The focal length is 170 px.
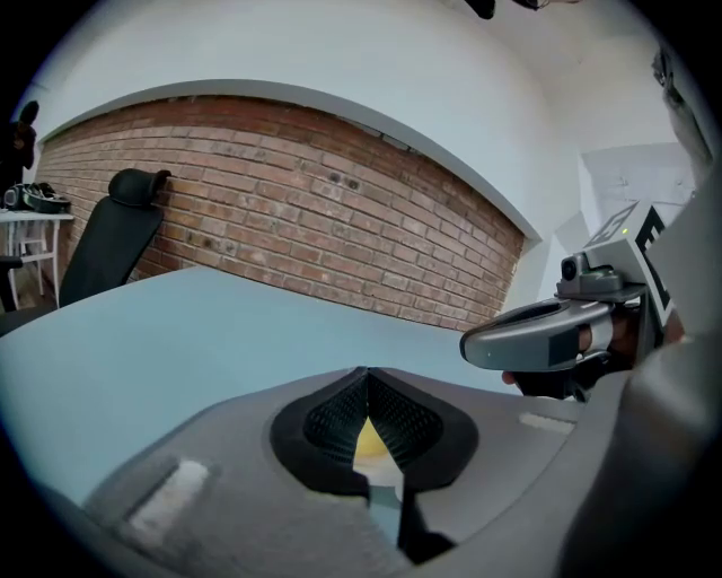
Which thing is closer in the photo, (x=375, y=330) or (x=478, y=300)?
(x=375, y=330)

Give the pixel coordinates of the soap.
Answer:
[370, 445]

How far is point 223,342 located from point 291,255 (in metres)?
0.391

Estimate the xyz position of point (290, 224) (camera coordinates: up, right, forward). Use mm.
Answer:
(210, -251, 542)

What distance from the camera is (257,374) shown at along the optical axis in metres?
0.204

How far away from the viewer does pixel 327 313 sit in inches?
20.46

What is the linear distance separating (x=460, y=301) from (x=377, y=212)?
59.1 centimetres

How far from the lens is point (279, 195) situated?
511 mm

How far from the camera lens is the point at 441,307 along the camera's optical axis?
0.762 meters

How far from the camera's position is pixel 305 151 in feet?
1.621

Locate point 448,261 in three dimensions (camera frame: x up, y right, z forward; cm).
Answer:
(10.6, 38.3, 71.7)

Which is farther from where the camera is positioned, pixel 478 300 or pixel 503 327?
pixel 478 300

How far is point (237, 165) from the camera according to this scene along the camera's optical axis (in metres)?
0.447

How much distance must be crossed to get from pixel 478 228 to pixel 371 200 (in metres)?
0.553

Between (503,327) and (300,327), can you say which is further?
(300,327)

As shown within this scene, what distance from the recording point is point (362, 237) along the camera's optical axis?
2.001 ft

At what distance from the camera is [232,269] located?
523mm

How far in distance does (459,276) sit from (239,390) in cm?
86.5
